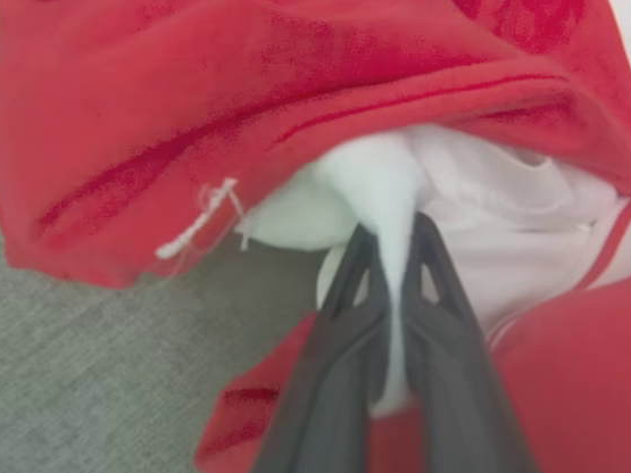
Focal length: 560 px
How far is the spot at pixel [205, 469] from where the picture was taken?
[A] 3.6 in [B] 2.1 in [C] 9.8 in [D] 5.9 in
D
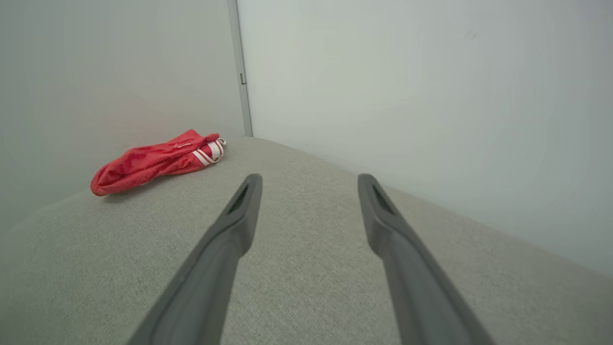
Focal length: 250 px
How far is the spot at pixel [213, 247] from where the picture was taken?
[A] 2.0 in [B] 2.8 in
B
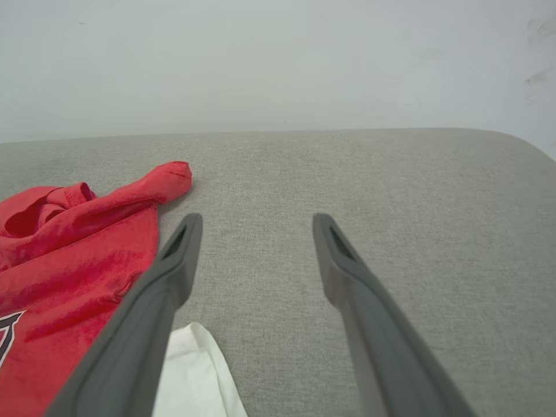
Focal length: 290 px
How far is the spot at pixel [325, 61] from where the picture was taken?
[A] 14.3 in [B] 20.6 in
B
